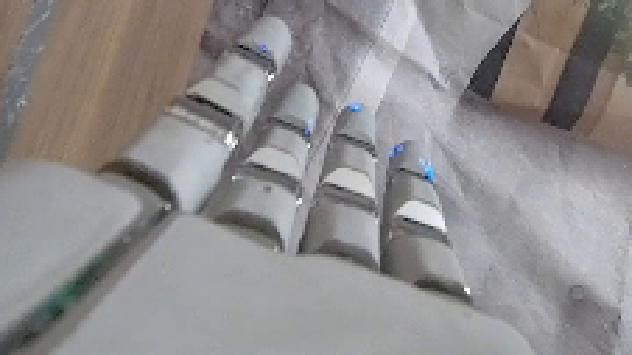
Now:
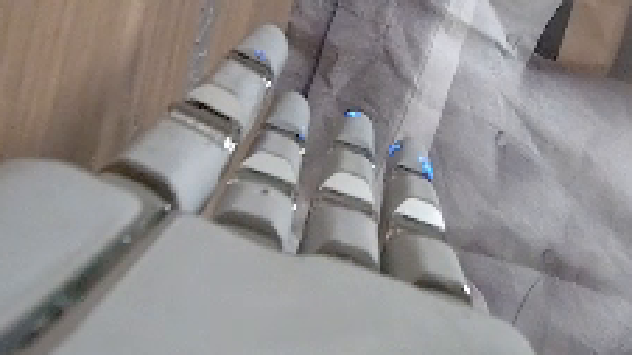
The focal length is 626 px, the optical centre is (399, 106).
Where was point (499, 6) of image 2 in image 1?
[434, 36]
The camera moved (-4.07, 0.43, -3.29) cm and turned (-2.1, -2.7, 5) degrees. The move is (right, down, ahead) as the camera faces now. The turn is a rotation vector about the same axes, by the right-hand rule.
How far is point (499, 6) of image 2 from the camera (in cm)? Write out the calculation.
Match in image 1: (434, 36)
Lens distortion: small, but non-square pixels can throw off triangulation
Estimated depth ≈ 56.2 cm
